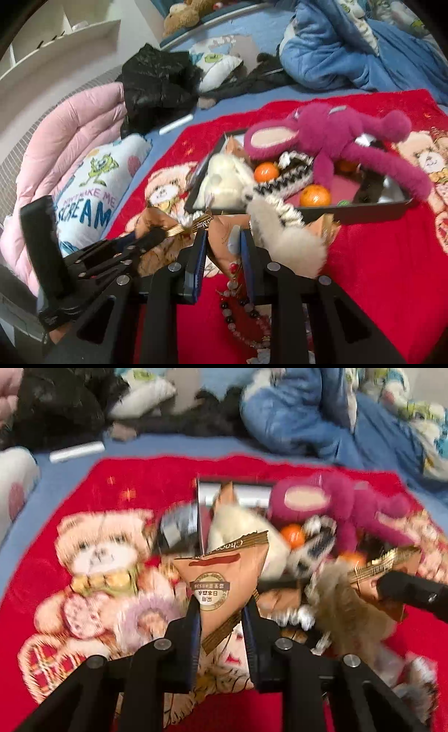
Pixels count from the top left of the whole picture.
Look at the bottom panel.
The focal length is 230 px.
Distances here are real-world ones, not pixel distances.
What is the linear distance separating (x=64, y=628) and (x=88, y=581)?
0.207 ft

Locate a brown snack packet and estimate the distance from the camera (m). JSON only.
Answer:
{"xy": [221, 576], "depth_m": 0.112}

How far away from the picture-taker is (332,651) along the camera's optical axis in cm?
18.3

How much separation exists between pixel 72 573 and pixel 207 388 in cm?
103.0

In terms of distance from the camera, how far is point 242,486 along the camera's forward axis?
1.202 feet

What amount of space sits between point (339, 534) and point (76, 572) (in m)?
0.335

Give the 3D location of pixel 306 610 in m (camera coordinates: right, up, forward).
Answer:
(0.076, -0.056, 0.193)

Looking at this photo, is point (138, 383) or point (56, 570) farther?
point (138, 383)

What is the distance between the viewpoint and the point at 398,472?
0.627 m

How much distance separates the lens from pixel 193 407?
29.77 inches

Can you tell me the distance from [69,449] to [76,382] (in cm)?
23.1

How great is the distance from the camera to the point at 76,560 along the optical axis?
229 mm

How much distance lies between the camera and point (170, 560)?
257 millimetres

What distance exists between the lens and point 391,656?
177 mm

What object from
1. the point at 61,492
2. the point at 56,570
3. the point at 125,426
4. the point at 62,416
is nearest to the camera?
the point at 56,570

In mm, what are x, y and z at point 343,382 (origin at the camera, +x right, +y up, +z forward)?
(369, 509, 470)

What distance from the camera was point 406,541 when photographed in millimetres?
249

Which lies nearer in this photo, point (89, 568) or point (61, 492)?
point (89, 568)
